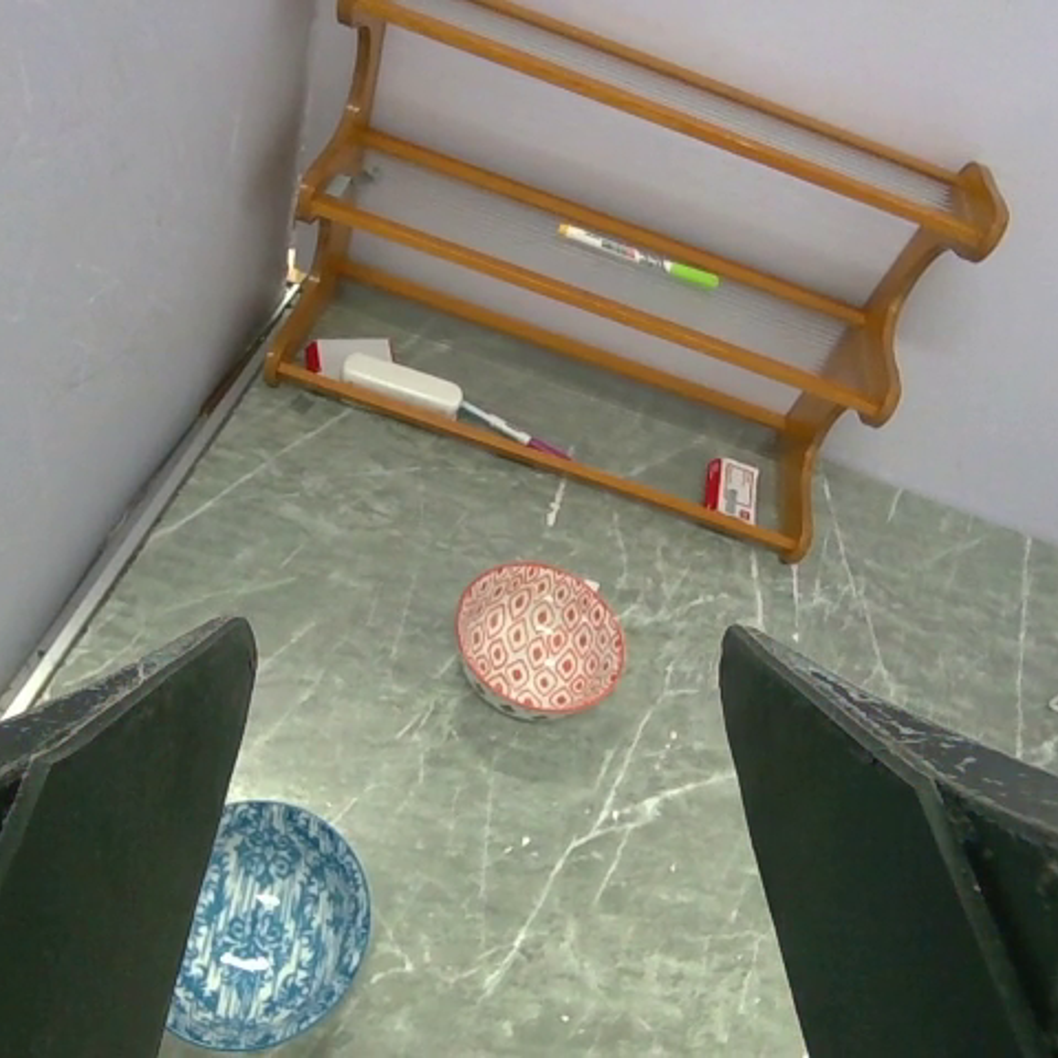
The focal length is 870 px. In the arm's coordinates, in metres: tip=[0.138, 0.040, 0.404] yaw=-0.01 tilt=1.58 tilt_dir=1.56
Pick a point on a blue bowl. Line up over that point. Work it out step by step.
Blue bowl: pixel (281, 935)
Where the gripper would land: (289, 1036)
Offset right in the picture ≈ -0.009 m
Offset up in the picture ≈ 0.056 m
Picture right, in the arm's axes = (cos(yaw), sin(yaw)) = (cos(-0.01), sin(-0.01)) = (1.000, -0.010)
Picture up, in the arm's axes = (-sin(yaw), cos(yaw)) = (0.010, 1.000)
Move = offset right · picture right + offset up · picture up = -0.009 · (1.000, -0.010) + 0.056 · (0.010, 1.000) = (-0.008, 0.056) m
Goal = tip + move = (0.138, 0.040) + (-0.008, 0.056) = (0.130, 0.096) m
Length of the move = √((-0.008)² + 0.056²) = 0.057 m
Lined up already (within 0.02 m)? 0.057 ≥ 0.02, so no
